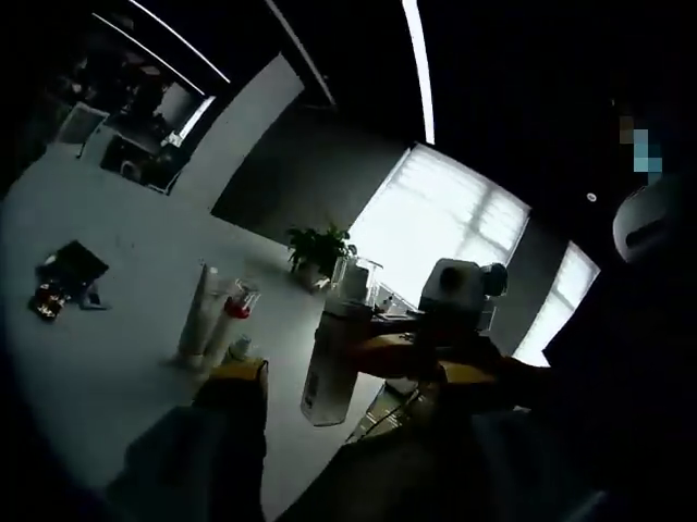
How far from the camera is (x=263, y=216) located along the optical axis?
122.84 inches

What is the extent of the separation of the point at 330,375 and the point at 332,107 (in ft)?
12.29

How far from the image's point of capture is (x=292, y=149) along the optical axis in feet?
10.55

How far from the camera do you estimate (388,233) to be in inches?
105.32

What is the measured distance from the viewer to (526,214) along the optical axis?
216.4 centimetres

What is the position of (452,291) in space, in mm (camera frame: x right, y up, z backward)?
(98, -31, -210)

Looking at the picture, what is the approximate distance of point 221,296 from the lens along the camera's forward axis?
27.1 centimetres

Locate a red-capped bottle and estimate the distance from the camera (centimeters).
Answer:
[235,315], 29.4 centimeters

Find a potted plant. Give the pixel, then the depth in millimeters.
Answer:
[316, 248], 1109 millimeters

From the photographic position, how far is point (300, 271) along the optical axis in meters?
1.11

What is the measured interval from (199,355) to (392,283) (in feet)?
7.83

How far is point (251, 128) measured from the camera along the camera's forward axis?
7.956 feet

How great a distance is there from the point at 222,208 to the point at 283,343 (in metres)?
3.48

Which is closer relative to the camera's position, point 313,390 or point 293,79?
point 313,390

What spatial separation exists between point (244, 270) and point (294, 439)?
2.136 ft

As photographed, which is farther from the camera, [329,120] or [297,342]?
[329,120]

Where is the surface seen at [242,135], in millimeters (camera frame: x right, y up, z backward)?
(-1421, 1618, -2390)

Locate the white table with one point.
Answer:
(98, 381)

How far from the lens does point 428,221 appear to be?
254.6 cm

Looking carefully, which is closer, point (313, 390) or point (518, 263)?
point (313, 390)
